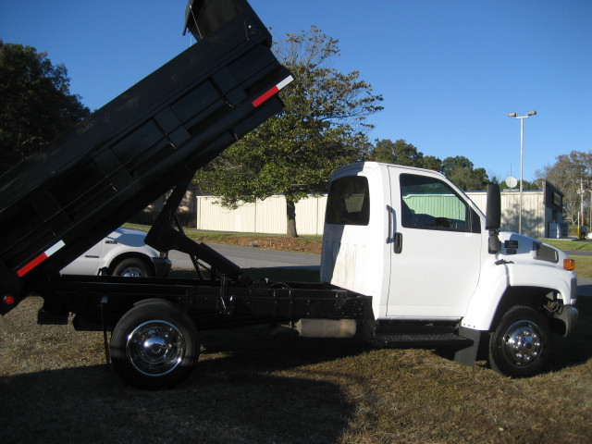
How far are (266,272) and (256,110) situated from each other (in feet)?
30.6

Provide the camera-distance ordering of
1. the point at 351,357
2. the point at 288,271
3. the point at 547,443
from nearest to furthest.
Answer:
1. the point at 547,443
2. the point at 351,357
3. the point at 288,271

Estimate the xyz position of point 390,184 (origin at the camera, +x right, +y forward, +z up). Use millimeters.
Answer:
(1018, 5926, 402)

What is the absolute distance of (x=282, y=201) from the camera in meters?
42.2

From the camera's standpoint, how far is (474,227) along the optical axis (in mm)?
6191

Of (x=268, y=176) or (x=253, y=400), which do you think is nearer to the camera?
(x=253, y=400)

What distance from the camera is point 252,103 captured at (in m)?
5.14

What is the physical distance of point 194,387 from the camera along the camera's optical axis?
5.42m

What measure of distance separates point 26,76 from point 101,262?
1102cm

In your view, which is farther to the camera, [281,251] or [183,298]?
[281,251]

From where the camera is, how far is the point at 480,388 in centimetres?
582

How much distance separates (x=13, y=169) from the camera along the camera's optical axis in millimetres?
4609

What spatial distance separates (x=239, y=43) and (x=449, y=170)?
243 ft

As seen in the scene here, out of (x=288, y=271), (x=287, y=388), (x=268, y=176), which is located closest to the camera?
(x=287, y=388)

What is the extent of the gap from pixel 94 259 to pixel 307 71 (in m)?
16.7

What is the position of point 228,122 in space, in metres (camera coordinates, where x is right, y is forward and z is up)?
(-0.63, 5.11, 0.92)

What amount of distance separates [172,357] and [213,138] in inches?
84.0

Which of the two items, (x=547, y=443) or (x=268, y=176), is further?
(x=268, y=176)

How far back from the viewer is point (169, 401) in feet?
16.3

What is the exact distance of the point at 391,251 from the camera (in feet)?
19.0

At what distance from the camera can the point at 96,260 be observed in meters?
10.1

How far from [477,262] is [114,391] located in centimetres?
403

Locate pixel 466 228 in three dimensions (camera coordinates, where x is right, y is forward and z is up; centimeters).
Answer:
(191, 618, -8)
